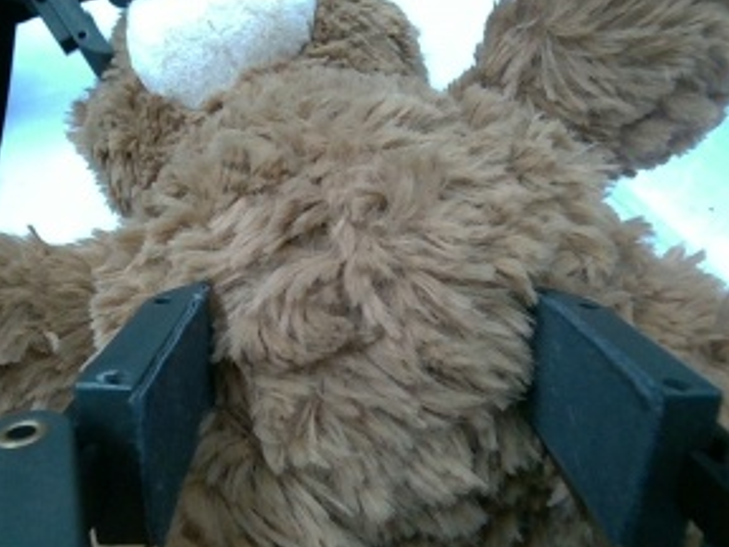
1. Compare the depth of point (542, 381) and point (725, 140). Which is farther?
Point (725, 140).
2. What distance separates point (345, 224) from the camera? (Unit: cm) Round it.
Approximately 9 cm.
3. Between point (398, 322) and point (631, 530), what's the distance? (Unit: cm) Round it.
Approximately 4 cm.
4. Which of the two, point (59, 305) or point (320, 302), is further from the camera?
Point (59, 305).
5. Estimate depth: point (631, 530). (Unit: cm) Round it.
Approximately 7 cm.
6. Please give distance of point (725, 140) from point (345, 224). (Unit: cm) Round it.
Approximately 26 cm.
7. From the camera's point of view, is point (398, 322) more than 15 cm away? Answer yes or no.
No.
